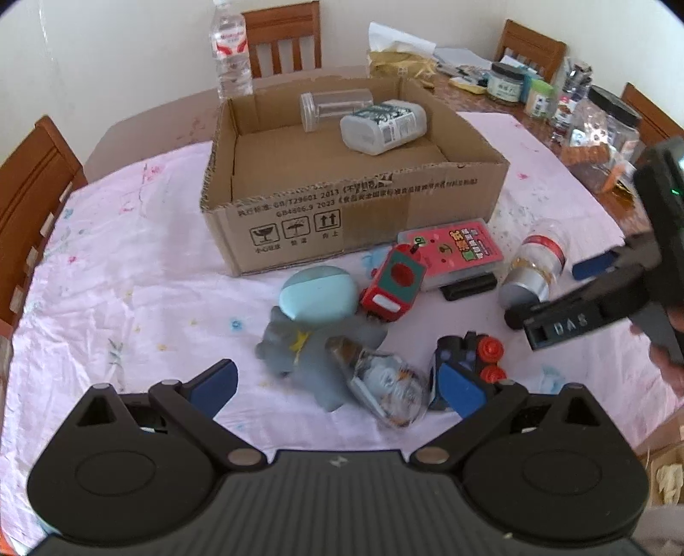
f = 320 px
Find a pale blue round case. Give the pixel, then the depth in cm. 318,291, 22.8 cm
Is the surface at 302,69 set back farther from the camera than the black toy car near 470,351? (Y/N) Y.
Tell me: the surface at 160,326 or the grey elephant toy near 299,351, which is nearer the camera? The grey elephant toy near 299,351.
